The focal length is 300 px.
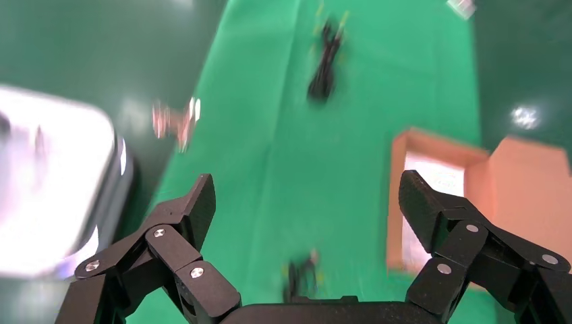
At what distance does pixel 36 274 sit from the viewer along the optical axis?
0.36 metres

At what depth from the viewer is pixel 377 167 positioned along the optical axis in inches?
21.10

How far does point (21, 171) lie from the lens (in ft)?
1.26

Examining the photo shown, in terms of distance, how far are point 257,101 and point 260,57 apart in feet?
0.31

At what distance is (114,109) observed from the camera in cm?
45.6

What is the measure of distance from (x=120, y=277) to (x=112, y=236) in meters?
0.38

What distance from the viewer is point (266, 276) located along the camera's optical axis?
426 millimetres

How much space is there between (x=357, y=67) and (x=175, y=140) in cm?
38.4

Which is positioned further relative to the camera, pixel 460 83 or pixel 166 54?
pixel 460 83

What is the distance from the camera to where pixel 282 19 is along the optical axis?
0.59 meters

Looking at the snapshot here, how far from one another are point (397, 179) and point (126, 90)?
47.9cm

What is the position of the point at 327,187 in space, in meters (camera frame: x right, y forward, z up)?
(0.067, 0.499, -0.037)

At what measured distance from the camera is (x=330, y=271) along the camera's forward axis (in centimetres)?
45.3

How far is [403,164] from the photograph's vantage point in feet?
1.72

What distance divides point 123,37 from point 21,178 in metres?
0.27

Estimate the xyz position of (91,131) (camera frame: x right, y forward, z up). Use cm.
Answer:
(-28.3, 42.1, 4.8)

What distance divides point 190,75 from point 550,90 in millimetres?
879

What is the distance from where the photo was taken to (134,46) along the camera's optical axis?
1.634ft

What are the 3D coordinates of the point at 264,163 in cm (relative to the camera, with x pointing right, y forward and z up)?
(-3.9, 48.4, 0.3)
